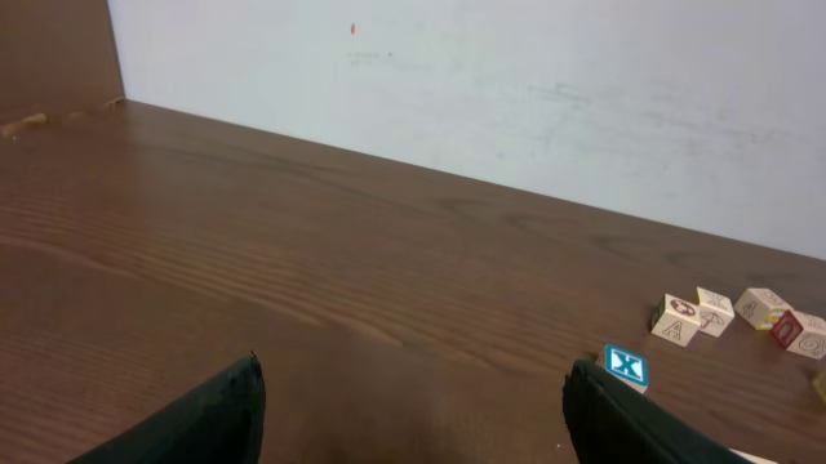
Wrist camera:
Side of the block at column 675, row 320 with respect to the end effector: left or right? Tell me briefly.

That's right.

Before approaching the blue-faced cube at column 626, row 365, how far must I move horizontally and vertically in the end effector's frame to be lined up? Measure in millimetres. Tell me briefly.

You'd move 152 millimetres to the right and 147 millimetres down.

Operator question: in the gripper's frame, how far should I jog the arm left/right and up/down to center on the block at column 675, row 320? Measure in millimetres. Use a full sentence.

The gripper should go 230 millimetres to the right and 159 millimetres down.

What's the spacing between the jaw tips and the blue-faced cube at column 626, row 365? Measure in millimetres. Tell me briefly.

About 264 millimetres straight-line.

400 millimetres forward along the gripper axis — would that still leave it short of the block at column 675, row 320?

No.

